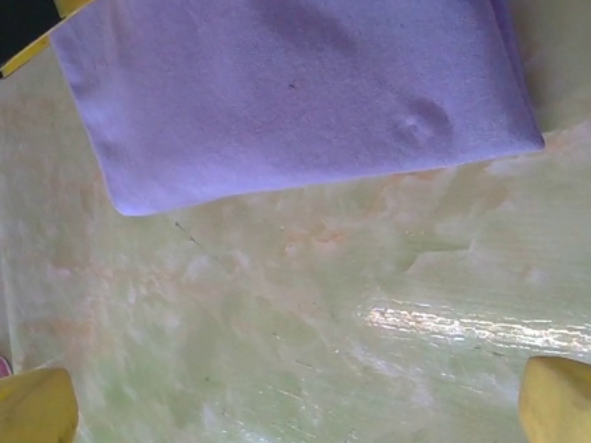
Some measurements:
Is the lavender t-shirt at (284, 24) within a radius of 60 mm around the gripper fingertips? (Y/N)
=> N
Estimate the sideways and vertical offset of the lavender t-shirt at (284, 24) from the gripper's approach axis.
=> left by 3 mm / up by 48 mm
